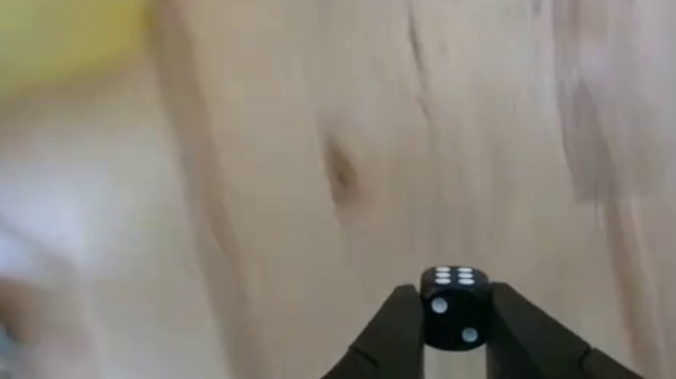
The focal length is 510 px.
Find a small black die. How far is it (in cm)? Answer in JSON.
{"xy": [455, 306], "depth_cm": 9.0}
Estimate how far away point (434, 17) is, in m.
0.129
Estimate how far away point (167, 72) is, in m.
0.141
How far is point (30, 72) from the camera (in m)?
0.145
